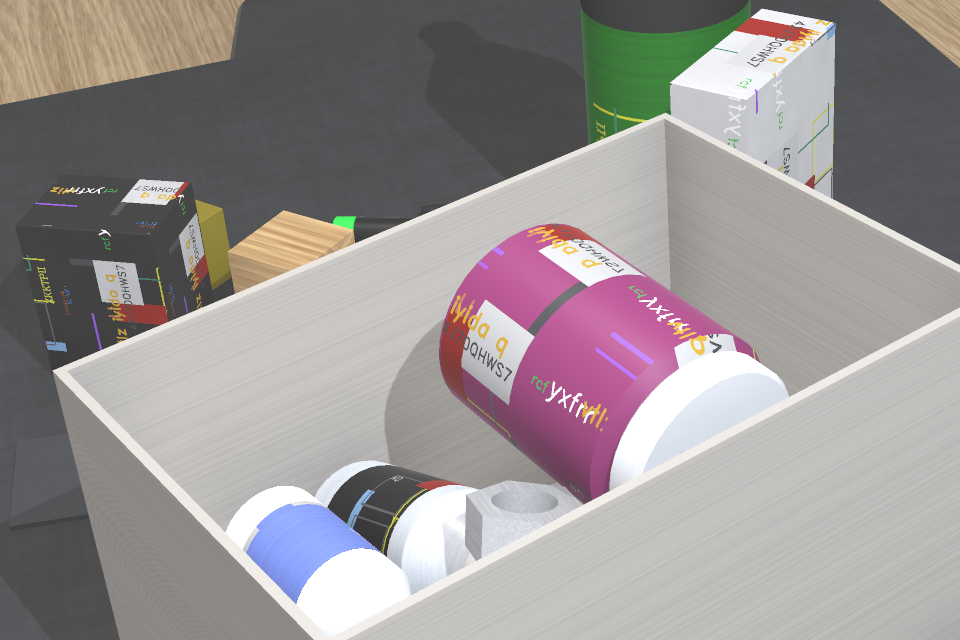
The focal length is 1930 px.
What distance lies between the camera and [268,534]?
0.746 m

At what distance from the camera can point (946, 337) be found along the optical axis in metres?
0.709

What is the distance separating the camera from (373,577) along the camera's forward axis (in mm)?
716

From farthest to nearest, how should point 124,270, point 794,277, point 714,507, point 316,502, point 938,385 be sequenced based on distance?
point 124,270
point 794,277
point 316,502
point 938,385
point 714,507

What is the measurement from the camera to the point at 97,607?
873 millimetres

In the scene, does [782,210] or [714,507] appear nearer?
[714,507]

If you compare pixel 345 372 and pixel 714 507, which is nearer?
pixel 714 507

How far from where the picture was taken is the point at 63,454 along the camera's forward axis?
0.969 metres

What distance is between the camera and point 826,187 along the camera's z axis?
38.05 inches

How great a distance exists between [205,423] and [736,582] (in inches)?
8.87

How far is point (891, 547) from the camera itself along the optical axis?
746mm

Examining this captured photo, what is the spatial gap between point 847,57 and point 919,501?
585 millimetres

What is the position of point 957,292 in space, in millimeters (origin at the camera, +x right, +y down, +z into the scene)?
(183, -11, 738)

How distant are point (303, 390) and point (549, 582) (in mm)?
200

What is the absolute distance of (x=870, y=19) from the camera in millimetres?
1316

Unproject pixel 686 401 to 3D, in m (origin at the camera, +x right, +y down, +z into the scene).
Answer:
(0.072, 0.029, 0.675)

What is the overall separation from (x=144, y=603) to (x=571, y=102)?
0.594m

